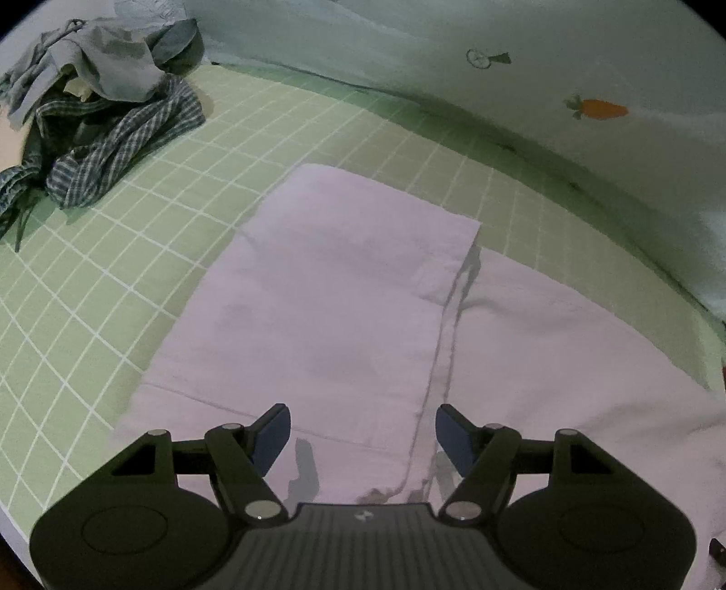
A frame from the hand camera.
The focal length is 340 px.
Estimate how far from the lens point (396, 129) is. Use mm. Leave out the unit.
405
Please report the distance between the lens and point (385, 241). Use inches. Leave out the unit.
10
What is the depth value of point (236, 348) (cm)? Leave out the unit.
20
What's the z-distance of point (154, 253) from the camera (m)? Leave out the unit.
0.25
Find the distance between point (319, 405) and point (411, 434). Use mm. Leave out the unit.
57
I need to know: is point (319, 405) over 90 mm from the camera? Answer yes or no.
yes
